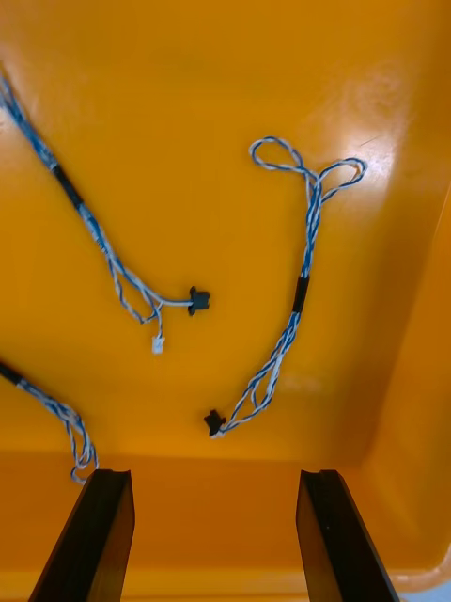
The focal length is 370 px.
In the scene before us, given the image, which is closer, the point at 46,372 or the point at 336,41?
the point at 336,41

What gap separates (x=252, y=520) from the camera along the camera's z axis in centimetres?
18.8

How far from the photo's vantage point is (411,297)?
0.205 meters

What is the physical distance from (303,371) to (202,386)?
0.188 feet

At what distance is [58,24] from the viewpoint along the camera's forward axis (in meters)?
0.149

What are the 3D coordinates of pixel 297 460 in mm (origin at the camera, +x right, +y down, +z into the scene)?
(50, 99, 229)

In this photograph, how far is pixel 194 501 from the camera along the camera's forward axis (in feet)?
0.636

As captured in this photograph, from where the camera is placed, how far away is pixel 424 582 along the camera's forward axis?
17.6cm

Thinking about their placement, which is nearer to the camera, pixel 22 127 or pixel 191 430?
pixel 22 127

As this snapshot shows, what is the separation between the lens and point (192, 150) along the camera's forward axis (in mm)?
168

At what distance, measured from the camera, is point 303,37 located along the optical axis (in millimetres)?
160

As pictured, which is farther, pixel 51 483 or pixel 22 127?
pixel 51 483

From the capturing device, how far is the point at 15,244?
6.75 inches

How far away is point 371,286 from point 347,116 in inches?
3.40

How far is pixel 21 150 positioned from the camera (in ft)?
0.526

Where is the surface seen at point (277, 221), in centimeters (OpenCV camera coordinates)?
(3.0, -3.9, 18.2)

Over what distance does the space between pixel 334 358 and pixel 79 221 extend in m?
0.153

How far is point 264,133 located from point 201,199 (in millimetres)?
42

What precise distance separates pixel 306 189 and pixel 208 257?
5.8cm

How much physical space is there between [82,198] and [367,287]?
0.497 ft

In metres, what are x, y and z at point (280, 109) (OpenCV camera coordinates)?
(0.029, -0.087, 0.168)
